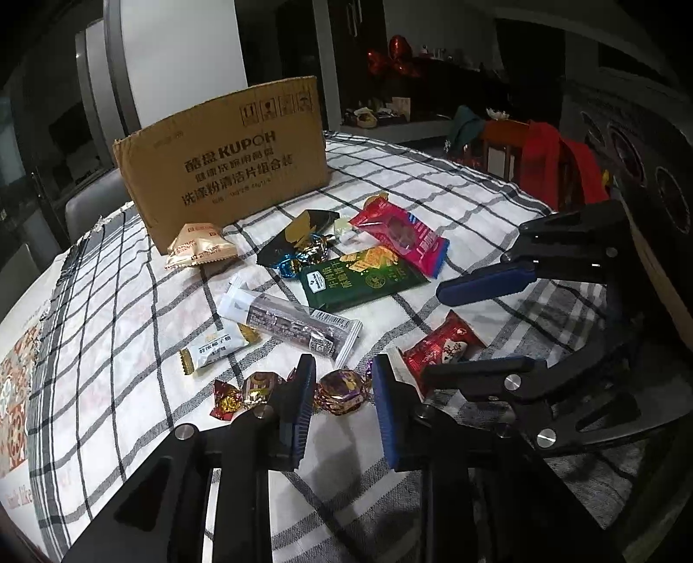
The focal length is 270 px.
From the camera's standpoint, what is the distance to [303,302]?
0.195 metres

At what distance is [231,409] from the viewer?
5.11 inches

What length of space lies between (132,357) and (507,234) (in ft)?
1.216

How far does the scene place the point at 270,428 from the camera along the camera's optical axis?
0.237 ft

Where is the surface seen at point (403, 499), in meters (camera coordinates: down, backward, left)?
(0.099, -0.098, -0.029)

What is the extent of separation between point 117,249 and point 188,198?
0.221m

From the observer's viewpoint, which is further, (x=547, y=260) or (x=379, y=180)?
(x=379, y=180)

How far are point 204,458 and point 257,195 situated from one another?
28.7 centimetres

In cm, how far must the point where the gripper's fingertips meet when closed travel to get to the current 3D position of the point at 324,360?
3.1

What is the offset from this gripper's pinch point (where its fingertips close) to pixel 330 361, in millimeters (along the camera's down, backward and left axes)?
(6, -27, 7)

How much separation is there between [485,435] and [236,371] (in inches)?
5.78

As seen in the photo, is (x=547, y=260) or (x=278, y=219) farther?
(x=278, y=219)

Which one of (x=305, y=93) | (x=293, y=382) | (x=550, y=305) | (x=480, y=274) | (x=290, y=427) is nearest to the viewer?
(x=290, y=427)

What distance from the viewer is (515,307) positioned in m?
0.169

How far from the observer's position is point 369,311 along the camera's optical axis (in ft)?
0.599

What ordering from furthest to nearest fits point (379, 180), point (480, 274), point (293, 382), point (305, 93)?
point (379, 180), point (305, 93), point (480, 274), point (293, 382)

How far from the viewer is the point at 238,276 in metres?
0.223

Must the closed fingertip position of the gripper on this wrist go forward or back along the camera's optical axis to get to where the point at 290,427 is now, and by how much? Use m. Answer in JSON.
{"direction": "back", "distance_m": 0.057}

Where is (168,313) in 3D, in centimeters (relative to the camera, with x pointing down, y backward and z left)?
(1.7, -20.0, 15.6)

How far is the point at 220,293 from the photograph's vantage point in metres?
0.211

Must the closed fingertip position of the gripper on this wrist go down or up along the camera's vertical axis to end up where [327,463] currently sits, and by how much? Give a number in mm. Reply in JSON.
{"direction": "down", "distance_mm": 51}

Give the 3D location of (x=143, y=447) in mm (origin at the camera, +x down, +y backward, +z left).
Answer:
(102, -117, 133)

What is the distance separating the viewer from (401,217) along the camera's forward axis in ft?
0.695

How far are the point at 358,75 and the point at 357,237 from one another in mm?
2665

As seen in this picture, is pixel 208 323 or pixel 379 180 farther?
pixel 379 180

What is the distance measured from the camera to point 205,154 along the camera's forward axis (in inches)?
8.62

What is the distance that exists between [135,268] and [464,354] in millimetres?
363
